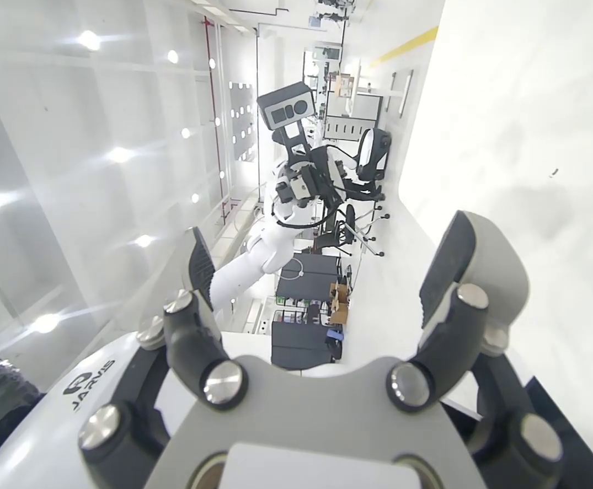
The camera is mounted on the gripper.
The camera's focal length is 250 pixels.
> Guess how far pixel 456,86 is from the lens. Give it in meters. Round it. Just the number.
0.4
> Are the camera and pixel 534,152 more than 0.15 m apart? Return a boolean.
True
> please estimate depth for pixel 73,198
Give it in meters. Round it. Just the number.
4.3
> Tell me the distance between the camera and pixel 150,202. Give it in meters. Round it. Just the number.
5.6
